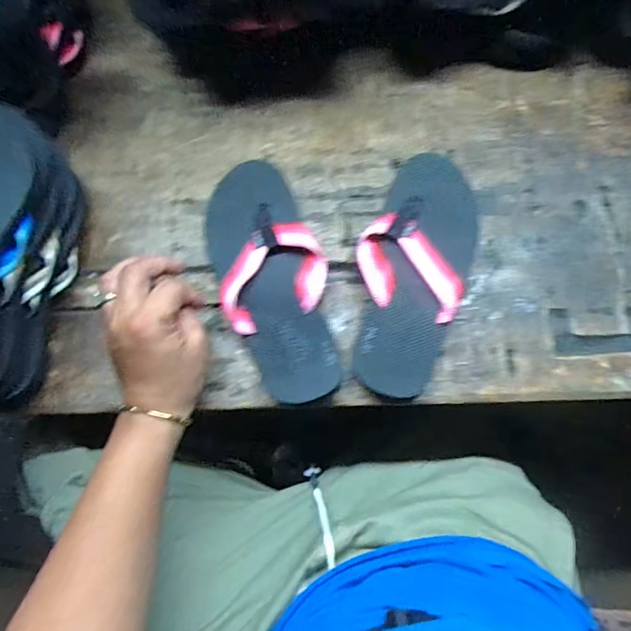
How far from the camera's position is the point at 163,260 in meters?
0.398

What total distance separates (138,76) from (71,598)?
49.9 cm

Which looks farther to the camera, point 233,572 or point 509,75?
point 509,75

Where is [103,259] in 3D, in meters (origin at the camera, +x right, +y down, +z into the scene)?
(-0.214, -0.056, 0.458)

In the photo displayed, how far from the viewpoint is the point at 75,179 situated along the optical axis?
445mm

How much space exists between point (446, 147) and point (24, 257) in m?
0.421

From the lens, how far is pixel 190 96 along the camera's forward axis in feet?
1.670

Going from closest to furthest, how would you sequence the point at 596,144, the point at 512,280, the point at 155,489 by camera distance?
the point at 155,489 < the point at 512,280 < the point at 596,144

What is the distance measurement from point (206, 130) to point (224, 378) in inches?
11.23

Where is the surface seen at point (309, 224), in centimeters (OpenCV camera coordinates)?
(-0.6, -9.2, 45.9)

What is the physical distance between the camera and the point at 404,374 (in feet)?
1.380

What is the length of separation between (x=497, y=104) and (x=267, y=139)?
0.261 m

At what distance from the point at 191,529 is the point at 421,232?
35.7cm

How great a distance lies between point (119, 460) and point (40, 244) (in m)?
0.202

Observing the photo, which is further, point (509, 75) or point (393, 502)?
point (509, 75)

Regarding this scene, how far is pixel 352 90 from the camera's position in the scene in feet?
1.722

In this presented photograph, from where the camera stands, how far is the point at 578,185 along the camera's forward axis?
1.599 feet

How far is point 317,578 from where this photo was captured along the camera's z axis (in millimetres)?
381

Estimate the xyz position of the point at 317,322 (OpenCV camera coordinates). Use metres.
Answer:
(0.002, 0.006, 0.417)

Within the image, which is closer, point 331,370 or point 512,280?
point 331,370

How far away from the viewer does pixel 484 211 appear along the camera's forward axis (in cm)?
46.8

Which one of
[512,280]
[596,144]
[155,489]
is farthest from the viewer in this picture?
[596,144]

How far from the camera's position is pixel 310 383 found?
0.411 metres
